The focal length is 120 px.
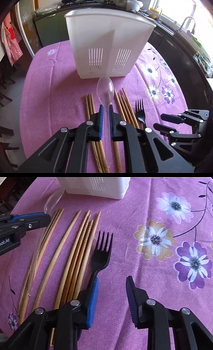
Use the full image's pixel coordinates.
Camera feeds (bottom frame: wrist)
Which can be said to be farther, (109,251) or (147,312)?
(109,251)

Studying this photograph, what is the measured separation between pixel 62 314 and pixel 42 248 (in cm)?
16.0

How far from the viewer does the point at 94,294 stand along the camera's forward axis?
0.325 feet

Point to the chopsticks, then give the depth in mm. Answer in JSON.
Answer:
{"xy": [73, 248], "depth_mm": 176}

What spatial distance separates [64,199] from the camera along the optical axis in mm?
217

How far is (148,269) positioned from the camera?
15.2cm

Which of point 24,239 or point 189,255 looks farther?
point 24,239

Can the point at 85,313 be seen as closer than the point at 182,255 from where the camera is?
Yes

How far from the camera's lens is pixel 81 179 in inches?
6.32

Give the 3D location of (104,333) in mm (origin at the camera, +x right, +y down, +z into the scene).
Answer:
(-4, 96, 142)

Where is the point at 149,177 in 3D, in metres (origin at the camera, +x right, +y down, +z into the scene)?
(0.095, -0.187, 0.196)

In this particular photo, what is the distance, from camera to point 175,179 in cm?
18.5

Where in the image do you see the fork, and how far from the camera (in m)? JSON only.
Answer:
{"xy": [102, 250], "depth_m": 0.171}

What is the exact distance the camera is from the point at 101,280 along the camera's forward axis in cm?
16.1

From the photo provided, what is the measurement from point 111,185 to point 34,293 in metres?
0.22

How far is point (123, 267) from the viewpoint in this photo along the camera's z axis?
0.526 feet

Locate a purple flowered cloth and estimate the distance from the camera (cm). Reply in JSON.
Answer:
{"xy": [178, 241], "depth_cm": 15.3}

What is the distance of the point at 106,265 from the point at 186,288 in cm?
11.9

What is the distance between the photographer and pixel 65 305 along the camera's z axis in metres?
0.08

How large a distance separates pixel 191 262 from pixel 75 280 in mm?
172
